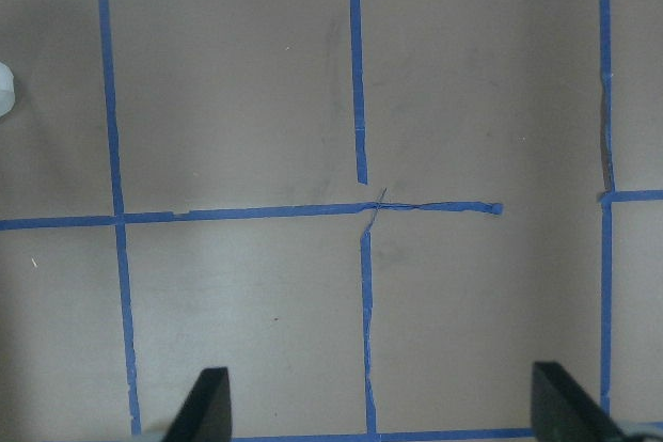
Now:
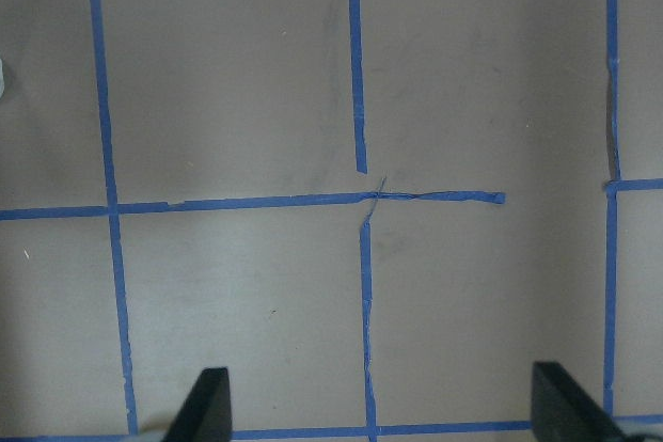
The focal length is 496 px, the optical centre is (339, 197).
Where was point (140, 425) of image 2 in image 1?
[143, 431]
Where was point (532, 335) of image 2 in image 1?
[529, 343]
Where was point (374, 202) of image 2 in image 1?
[374, 212]
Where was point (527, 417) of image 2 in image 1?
[527, 423]
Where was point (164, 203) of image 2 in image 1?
[170, 213]
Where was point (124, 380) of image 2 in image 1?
[128, 387]
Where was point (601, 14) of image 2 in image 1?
[594, 30]
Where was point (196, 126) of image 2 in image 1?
[202, 138]
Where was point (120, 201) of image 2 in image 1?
[126, 210]
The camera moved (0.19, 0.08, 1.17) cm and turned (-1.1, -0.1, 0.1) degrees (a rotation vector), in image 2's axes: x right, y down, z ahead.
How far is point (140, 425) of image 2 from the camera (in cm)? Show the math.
Match in image 1: (143, 431)
Lens distortion: small
With the camera's turn undone = (143, 431) rotated by (1.1, 0.1, -0.1) degrees = (146, 420)
Parallax in x = 146 − 140 = 6 px, too small to triangulate
Estimated depth ≈ 50.9 cm
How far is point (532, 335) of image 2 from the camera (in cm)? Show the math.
Match in image 1: (529, 343)
Lens distortion: small
With the camera's turn undone = (529, 343) rotated by (1.1, 0.1, -0.1) degrees = (529, 332)
Parallax in x = 529 − 532 = -3 px, too small to triangulate
Estimated depth ≈ 49.2 cm
